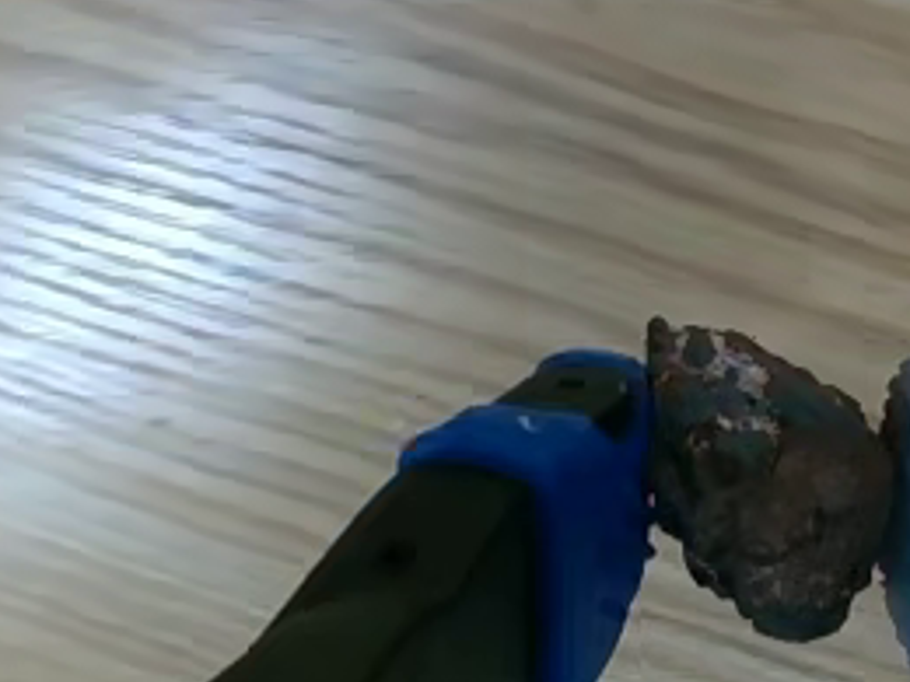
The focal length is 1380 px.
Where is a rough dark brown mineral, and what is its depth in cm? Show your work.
Location: (768, 466)
Opposite edges: (770, 351), (770, 634)
Span in the image = 634 − 351 = 283 px
True span ≈ 2.8 cm
Distance from the camera = focal length × true span ÷ span in the image = 1380 × 2.8 ÷ 283 = 13.7 cm
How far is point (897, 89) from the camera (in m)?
0.12
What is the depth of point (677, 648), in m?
0.16
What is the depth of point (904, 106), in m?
0.12
